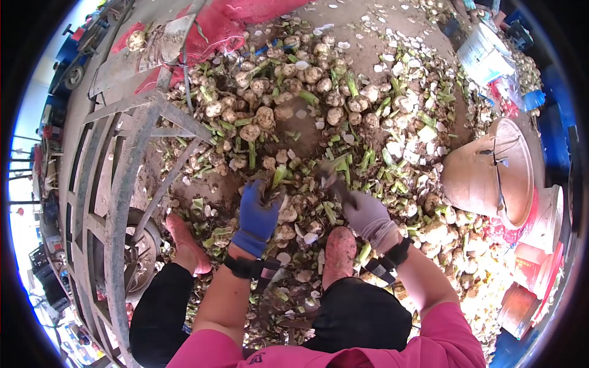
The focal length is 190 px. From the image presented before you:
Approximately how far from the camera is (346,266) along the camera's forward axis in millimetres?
488

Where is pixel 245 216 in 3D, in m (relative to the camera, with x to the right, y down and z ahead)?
(-0.095, 0.046, 0.334)

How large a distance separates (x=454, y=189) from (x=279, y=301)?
645 millimetres

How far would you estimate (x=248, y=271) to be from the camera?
0.977 ft

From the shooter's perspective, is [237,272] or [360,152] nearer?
[237,272]

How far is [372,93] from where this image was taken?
47.1 cm

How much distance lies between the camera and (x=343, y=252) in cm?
49.2

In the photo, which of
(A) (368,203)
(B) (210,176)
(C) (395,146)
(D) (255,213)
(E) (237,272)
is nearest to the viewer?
(E) (237,272)

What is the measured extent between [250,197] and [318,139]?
0.302 m

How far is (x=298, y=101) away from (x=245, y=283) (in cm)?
50.7

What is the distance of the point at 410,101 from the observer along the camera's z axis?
0.436 meters

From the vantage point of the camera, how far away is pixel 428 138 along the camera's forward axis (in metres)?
0.471

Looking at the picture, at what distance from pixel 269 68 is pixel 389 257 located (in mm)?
646

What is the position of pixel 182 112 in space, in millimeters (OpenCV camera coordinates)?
(-265, -182, 349)

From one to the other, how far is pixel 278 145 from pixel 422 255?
0.477m

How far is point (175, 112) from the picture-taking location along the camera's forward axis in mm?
328

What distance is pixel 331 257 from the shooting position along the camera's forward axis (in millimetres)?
491

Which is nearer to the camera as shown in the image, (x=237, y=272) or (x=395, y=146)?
(x=237, y=272)

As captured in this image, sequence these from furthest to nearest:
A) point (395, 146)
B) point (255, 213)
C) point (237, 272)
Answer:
point (395, 146)
point (255, 213)
point (237, 272)

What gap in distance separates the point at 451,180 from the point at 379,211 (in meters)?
0.319

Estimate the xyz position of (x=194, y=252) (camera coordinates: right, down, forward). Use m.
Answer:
(-0.316, 0.190, 0.500)

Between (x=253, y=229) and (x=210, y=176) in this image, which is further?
(x=210, y=176)

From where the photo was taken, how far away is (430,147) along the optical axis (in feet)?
1.625
